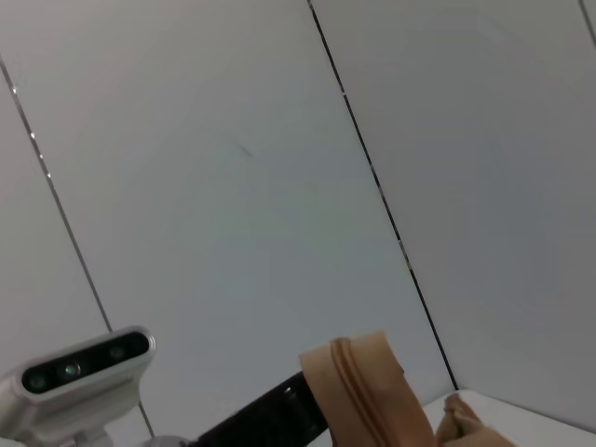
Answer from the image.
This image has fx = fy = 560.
From the lens, the spot at [490, 173] is about 602 mm away.
Seen from the camera, the spot at [493, 203] lies at a depth of 615 mm.
The depth of the spot at [51, 80] is 686 mm.
The z-distance from the camera to the spot at [288, 18] is 783 mm.
The spot at [300, 129] has a depth from the camera of 779 mm.
Taking depth into account, the spot at [493, 203] and the spot at [300, 129] are 287 mm apart.
